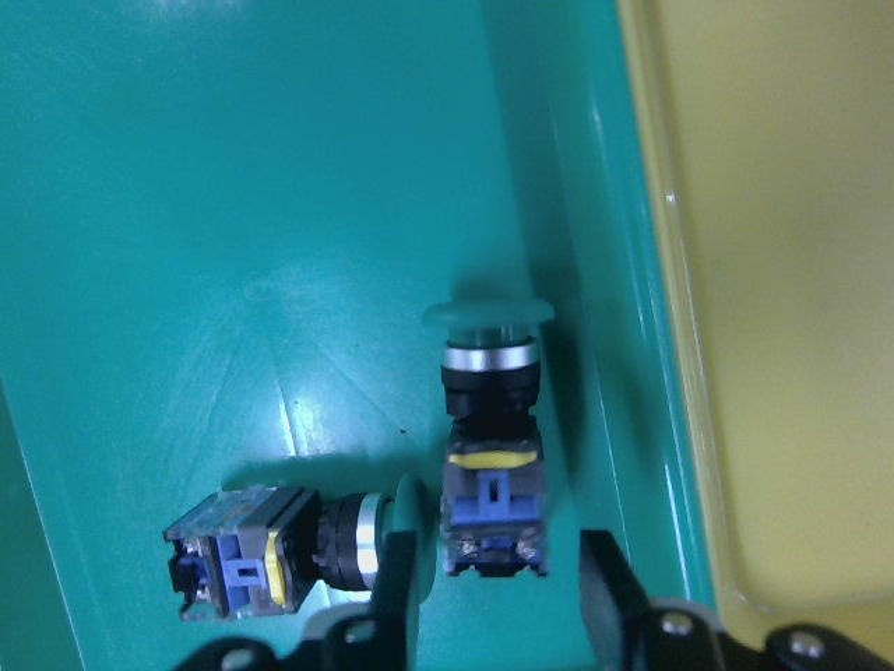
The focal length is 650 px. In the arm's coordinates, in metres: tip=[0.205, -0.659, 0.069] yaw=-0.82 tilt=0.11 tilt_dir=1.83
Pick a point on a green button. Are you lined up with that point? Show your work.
Green button: at (489, 449)
Spot straight below the gripper: (500, 535)
Offset right in the picture ≈ -0.003 m
Offset up in the picture ≈ 0.025 m
Picture right, in the arm's axes = (cos(yaw), sin(yaw)) = (cos(-0.82), sin(-0.82)) = (0.682, -0.731)
Picture up, in the arm's axes = (-sin(yaw), cos(yaw)) = (0.731, 0.682)
Move = offset right × picture right + offset up × picture up = -0.003 × (0.682, -0.731) + 0.025 × (0.731, 0.682) = (0.016, 0.019) m
New position = tip + move = (0.205, -0.659) + (0.016, 0.019) = (0.221, -0.640) m
Distance to move = √(0.016² + 0.019²) = 0.025 m
Lined up (within 0.02 m)? 0.025 ≥ 0.02, so no
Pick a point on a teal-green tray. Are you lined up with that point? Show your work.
Teal-green tray: at (210, 167)
Spot straight below the gripper: (500, 535)
Offset right in the picture ≈ -0.096 m
Offset up in the picture ≈ 0.113 m
Picture right, in the arm's axes = (cos(yaw), sin(yaw)) = (cos(-0.82), sin(-0.82)) = (0.682, -0.731)
Picture up, in the arm's axes = (-sin(yaw), cos(yaw)) = (0.731, 0.682)
Move = offset right × picture right + offset up × picture up = -0.096 × (0.682, -0.731) + 0.113 × (0.731, 0.682) = (0.017, 0.147) m
New position = tip + move = (0.205, -0.659) + (0.017, 0.147) = (0.222, -0.512) m
Distance to move = √(0.017² + 0.147²) = 0.148 m
Lined up (within 0.02 m)? 0.148 ≥ 0.02, so no
